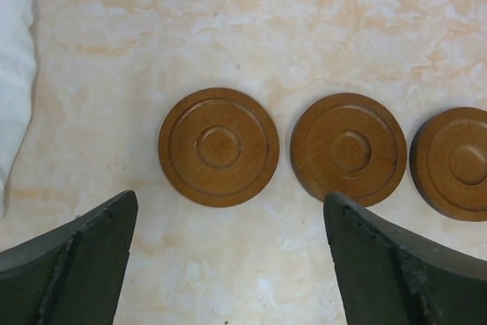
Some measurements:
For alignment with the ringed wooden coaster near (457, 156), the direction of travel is right.
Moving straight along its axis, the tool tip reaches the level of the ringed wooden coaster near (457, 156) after 13.3 cm.
